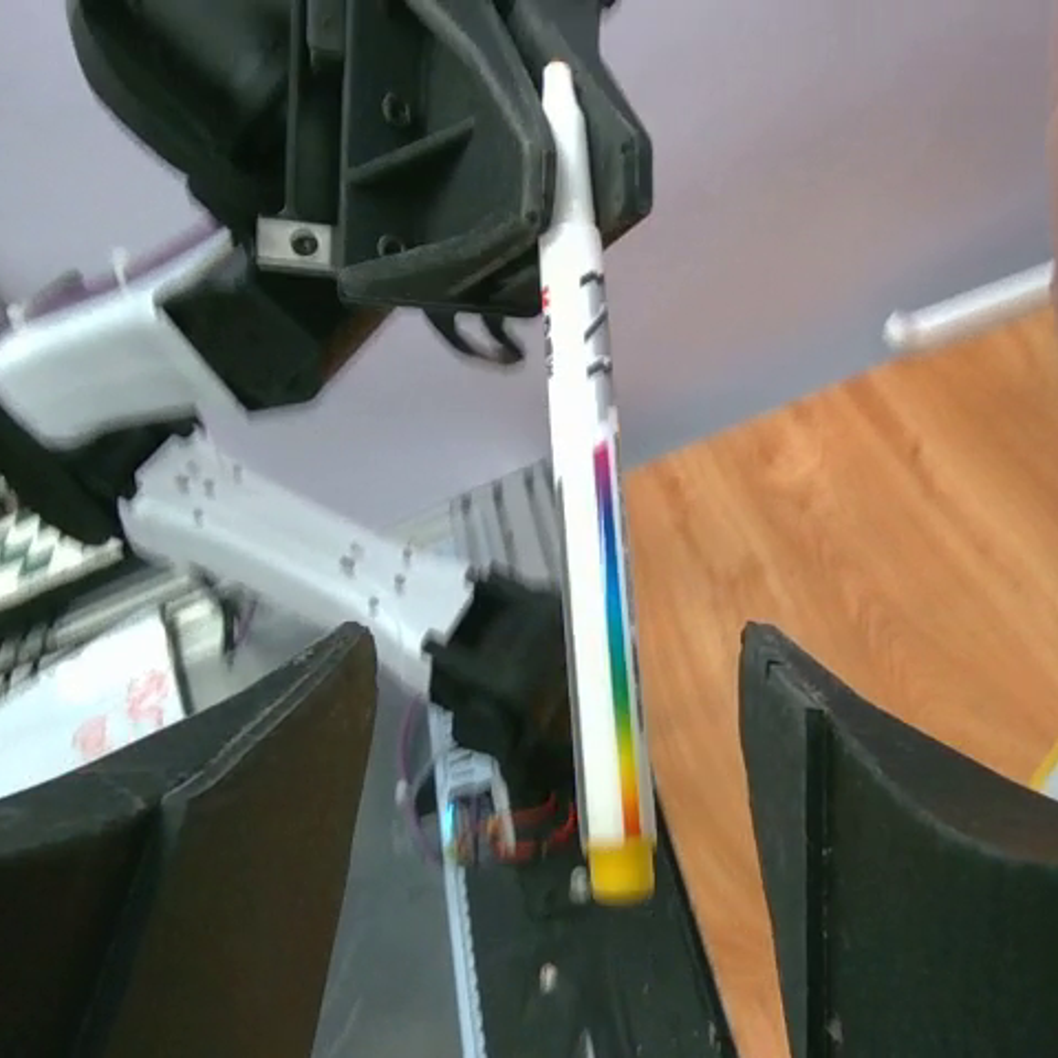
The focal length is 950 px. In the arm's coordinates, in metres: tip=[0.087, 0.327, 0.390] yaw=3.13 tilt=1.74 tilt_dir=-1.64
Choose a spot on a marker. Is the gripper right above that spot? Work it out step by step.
Marker: pixel (600, 618)
Spot straight below the gripper: below the image
Offset right in the image ≈ 0.011 m
Offset up in the image ≈ -0.009 m (measured parallel to the ground, though from here the point appears above the landing spot)
Image right, in the arm's axes = (cos(yaw), sin(yaw)) = (cos(3.13), sin(3.13)) = (-1.000, 0.012)
Image up, in the arm's axes = (-sin(yaw), cos(yaw)) = (-0.012, -1.000)
Move = offset right * image right + offset up * image up = 0.011 * (-1.000, 0.012) + (-0.009) * (-0.012, -1.000) = (-0.011, 0.009) m
Target = tip + move = (0.087, 0.327) + (-0.011, 0.009) = (0.076, 0.336) m
Length of the move = sqrt((-0.011)^2 + 0.009^2) = 0.014 m
Lined up (within 0.02 m)? 0.014 < 0.02, so yes
